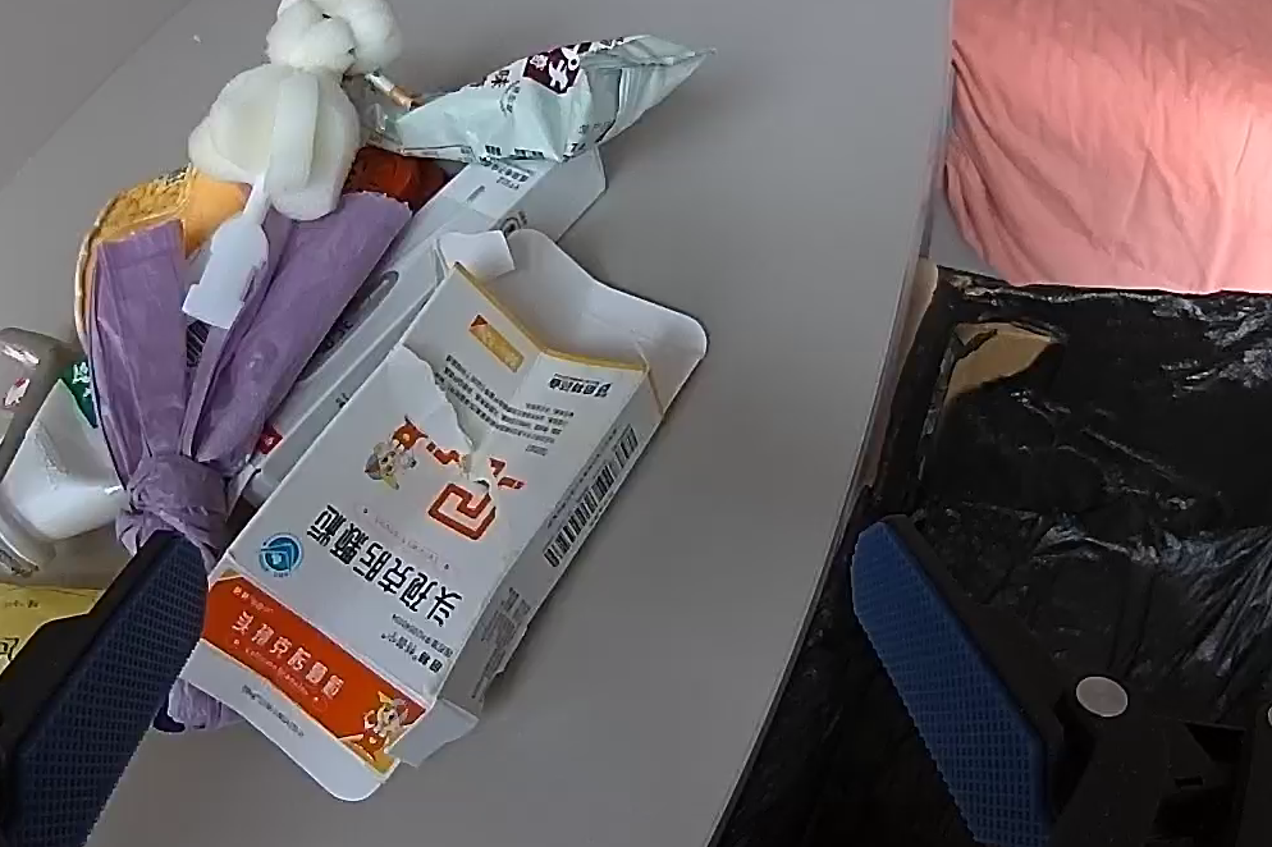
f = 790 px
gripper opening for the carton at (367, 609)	63 millimetres.
